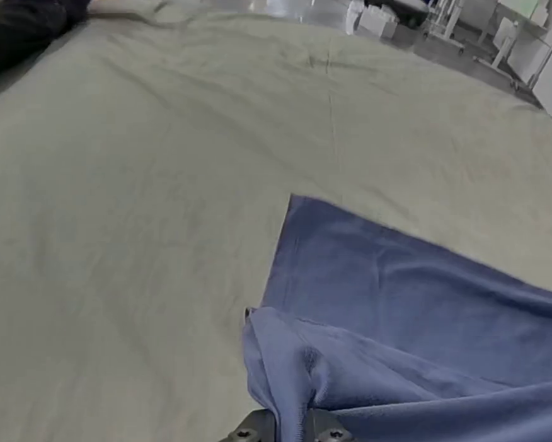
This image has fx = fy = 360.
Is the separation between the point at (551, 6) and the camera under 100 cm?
nope
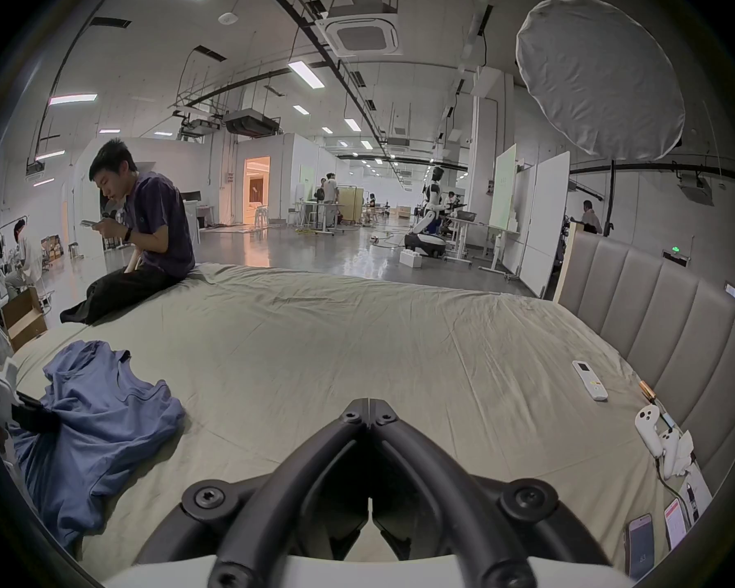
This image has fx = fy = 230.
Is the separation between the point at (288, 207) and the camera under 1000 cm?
yep
